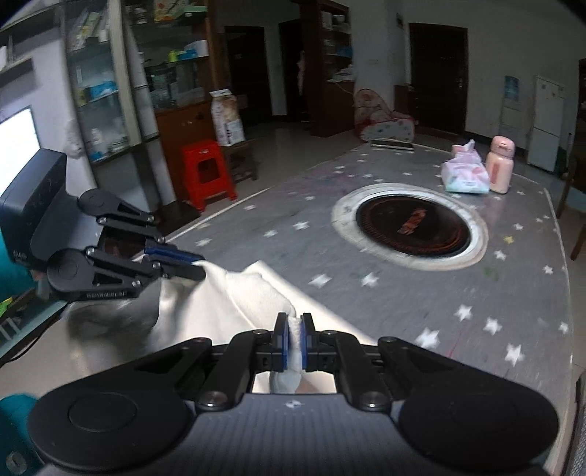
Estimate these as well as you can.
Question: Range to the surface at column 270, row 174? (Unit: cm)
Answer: 262.1

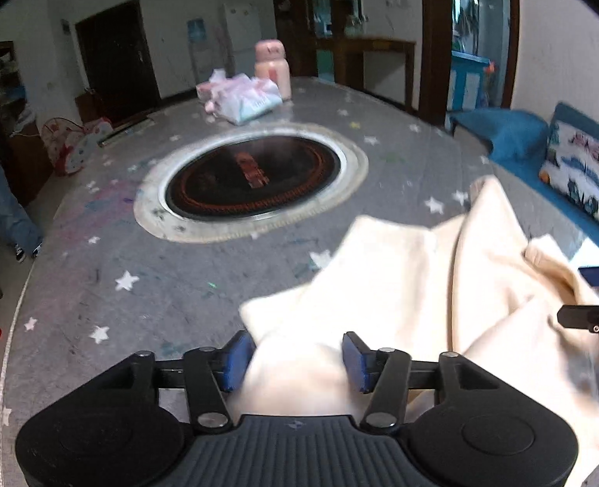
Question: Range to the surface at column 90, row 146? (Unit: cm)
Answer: 240.4

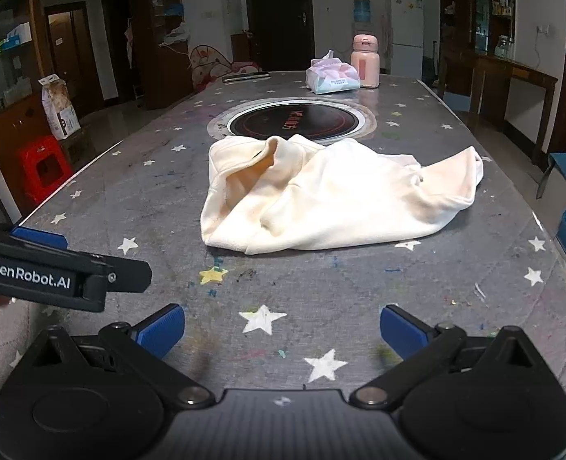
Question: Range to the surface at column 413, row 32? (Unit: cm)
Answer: 340.6

